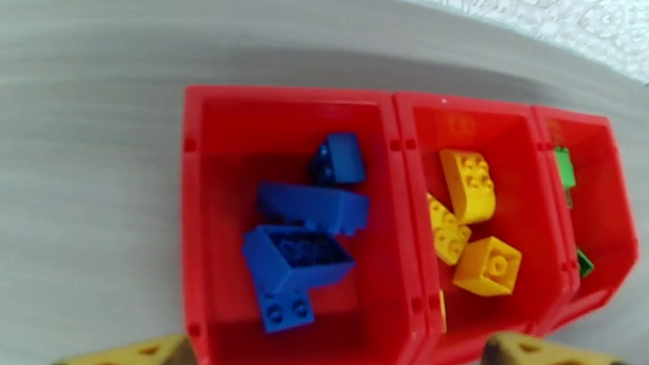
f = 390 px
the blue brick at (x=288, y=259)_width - 4 centimetres
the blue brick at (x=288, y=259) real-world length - 6 centimetres
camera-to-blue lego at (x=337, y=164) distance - 24 centimetres
